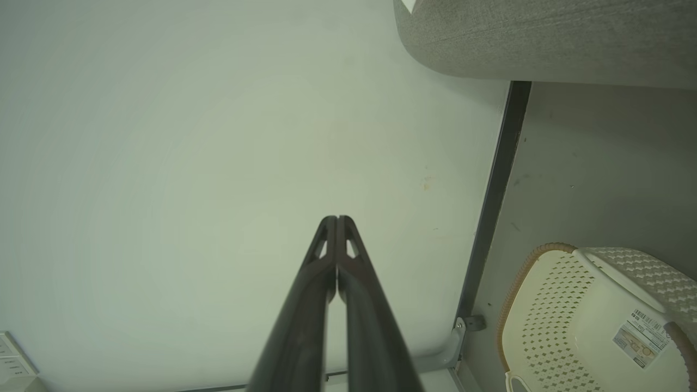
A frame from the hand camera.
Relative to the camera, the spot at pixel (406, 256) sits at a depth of 72.2cm.
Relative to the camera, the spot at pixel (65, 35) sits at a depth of 38.3cm.
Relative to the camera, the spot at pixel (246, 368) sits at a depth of 82.3cm.
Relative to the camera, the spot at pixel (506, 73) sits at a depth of 27.3cm.
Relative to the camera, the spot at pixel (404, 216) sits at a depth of 65.9cm.
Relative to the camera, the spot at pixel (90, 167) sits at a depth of 48.2cm.
